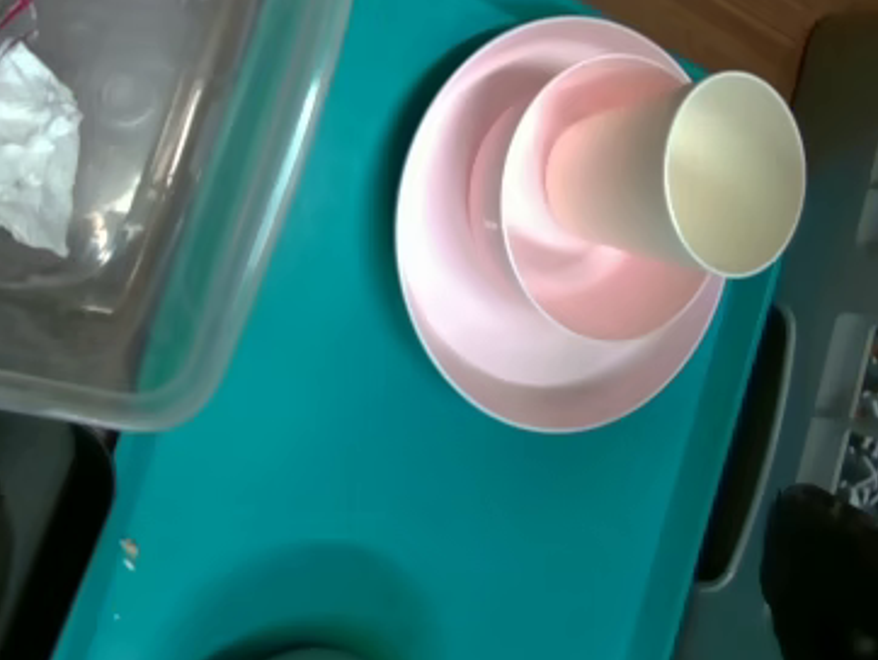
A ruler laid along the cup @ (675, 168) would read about 96 millimeters.
